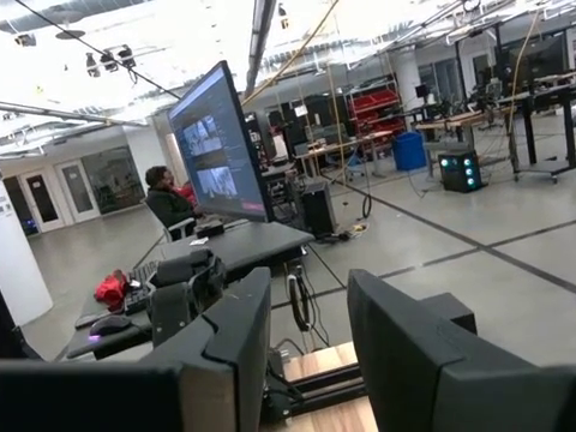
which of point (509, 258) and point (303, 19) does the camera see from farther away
point (303, 19)
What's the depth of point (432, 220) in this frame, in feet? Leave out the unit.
14.3
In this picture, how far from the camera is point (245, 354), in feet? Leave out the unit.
0.2
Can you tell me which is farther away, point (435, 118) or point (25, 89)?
point (435, 118)
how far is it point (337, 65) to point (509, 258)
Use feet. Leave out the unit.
11.9
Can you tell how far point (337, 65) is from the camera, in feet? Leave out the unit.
18.2
